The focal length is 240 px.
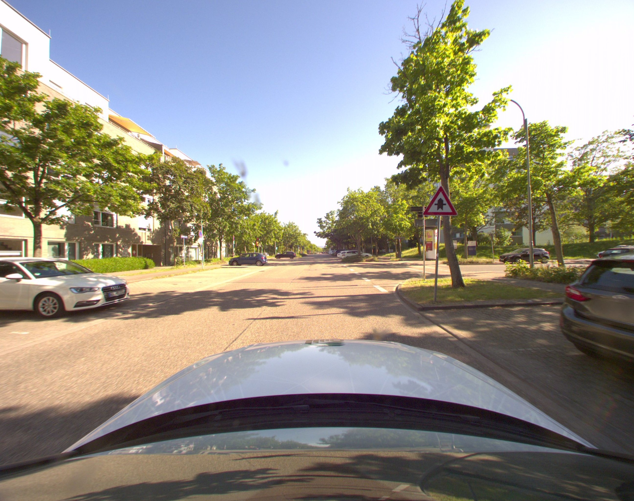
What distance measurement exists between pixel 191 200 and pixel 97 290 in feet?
44.5

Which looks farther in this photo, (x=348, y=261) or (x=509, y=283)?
(x=348, y=261)

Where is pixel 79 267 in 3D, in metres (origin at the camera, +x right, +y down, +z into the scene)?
(-7.33, 0.54, 7.18)

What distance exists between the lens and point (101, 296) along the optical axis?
6.15m

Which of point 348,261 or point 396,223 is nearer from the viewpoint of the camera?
point 396,223

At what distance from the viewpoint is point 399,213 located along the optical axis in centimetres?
3085

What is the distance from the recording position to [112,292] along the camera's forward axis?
21.1ft

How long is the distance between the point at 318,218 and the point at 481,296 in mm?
60514

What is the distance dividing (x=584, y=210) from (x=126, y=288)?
161 ft

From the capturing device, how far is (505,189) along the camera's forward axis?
14.6 metres

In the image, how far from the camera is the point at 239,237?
30.5 metres

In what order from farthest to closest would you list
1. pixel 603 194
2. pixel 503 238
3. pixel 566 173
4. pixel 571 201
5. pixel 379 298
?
1. pixel 503 238
2. pixel 571 201
3. pixel 566 173
4. pixel 603 194
5. pixel 379 298

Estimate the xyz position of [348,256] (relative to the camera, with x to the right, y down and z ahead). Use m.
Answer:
(3.63, 0.95, 31.78)

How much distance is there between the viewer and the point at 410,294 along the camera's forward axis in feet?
24.3

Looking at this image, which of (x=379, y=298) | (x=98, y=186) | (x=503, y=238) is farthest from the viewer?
(x=503, y=238)

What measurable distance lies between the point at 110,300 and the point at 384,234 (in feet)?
143

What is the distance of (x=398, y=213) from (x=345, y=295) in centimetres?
2450

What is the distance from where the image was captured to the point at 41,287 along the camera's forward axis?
5750mm

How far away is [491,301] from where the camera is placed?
19.8ft

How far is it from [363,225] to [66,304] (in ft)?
84.0

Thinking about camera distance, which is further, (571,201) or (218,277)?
(571,201)

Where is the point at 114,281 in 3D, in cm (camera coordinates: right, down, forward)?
(-587, 91, 672)

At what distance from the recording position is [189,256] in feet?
104
